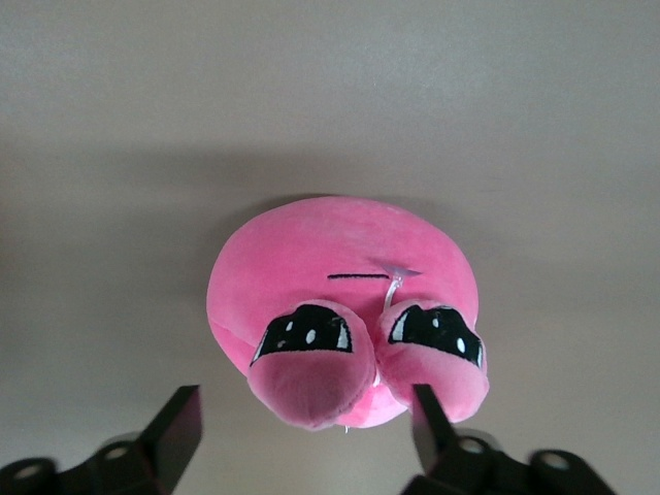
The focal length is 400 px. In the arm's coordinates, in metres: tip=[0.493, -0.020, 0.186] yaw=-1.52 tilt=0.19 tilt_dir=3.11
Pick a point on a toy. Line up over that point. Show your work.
Toy: pixel (337, 332)
Spot straight below the gripper: (306, 391)
Error right in the picture ≈ 0.013 m
Error up in the picture ≈ 0.015 m
Picture right, in the arm's axes = (cos(yaw), sin(yaw)) = (cos(-1.52), sin(-1.52)) = (0.051, -0.999)
Picture up, in the arm's axes = (-sin(yaw), cos(yaw)) = (0.999, 0.051)
Move = error right × picture right + error up × picture up = 0.013 × (0.051, -0.999) + 0.015 × (0.999, 0.051) = (0.016, -0.012) m
Goal = tip + move = (0.493, -0.020) + (0.016, -0.012) = (0.509, -0.032) m
Distance to move = √(0.016² + (-0.012)²) = 0.02000 m
Lined up already (within 0.02 m)? 0.02000 ≥ 0.02, so no
